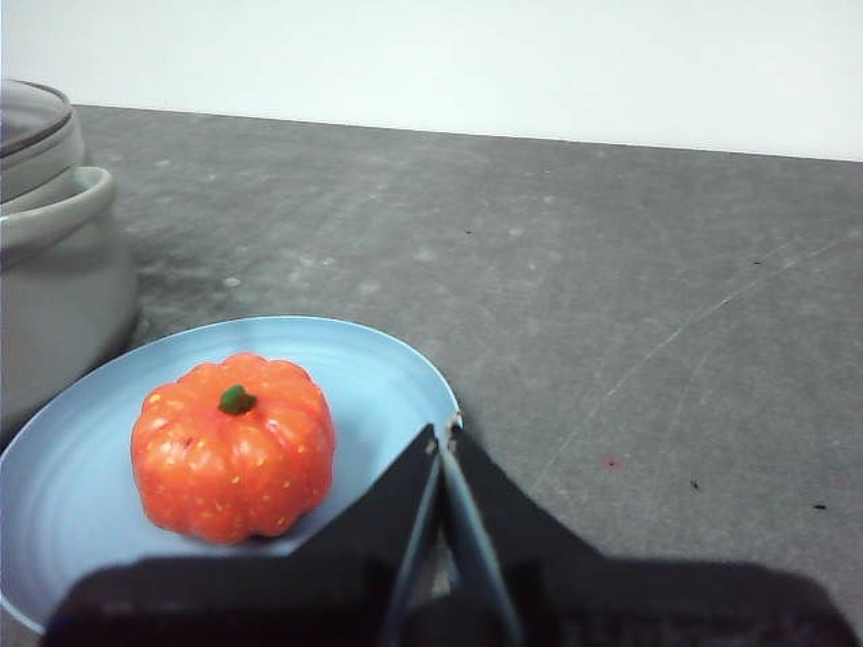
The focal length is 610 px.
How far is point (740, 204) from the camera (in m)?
0.561
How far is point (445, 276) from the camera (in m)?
0.451
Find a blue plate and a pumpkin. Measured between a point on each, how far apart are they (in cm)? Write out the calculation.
Blue plate: at (366, 357), depth: about 34.4 cm
Pumpkin: at (231, 445), depth: about 22.8 cm
Difference in the image plane: about 4.4 cm
Depth difference = 34.4 - 22.8 = 11.6 cm
Total distance = sqrt(difference in the image plane^2 + depth difference^2) = sqrt(4.4^2 + 11.6^2) = 12.4 cm
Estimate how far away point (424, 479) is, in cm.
10.0
